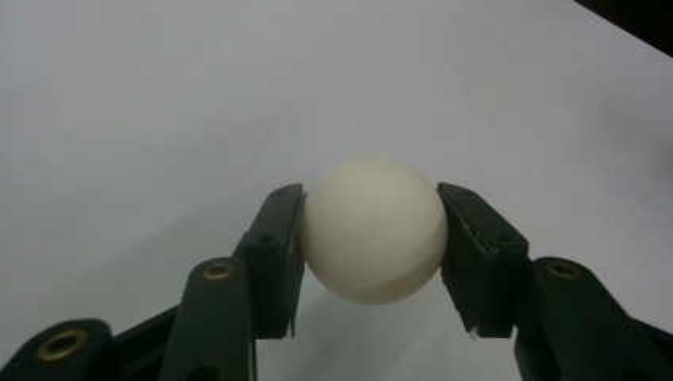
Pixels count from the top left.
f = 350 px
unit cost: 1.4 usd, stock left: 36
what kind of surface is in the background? a plain, whitish-grey surface
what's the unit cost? 1.4 usd
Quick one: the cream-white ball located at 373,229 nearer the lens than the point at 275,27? Yes
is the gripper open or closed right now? closed around a ball
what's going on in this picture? a dark two-fingered gripper is holding a cream-white ball above a plain, pale surface.
